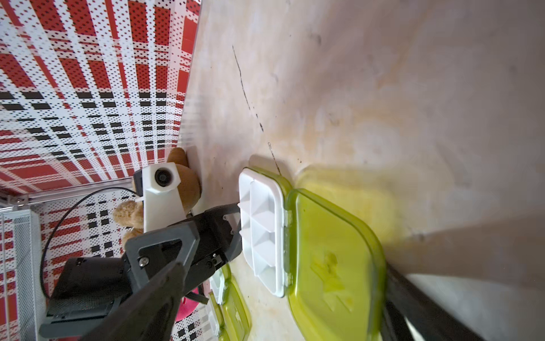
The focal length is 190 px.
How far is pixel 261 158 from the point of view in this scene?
17.9 cm

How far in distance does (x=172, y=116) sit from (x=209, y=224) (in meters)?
0.411

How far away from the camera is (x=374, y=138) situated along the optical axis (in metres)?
0.090

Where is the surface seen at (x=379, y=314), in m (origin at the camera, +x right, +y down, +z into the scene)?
(0.051, 0.066, 0.091)

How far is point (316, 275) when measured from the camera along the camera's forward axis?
4.84 inches

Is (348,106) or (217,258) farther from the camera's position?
(217,258)

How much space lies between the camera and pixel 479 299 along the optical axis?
68 mm

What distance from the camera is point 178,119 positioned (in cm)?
56.0

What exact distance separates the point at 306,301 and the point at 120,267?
0.738ft

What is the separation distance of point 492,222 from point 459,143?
26 mm

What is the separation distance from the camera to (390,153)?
86mm

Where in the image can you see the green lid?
[330, 259]

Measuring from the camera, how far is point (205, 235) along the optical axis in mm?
240

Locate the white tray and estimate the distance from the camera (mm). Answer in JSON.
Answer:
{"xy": [262, 227], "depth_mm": 154}

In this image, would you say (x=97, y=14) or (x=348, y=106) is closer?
(x=348, y=106)

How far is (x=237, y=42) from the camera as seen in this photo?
0.185m

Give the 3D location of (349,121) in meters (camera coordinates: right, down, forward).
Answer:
(0.040, -0.022, 0.100)

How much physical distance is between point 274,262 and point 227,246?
107 millimetres

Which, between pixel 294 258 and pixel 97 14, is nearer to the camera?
pixel 294 258
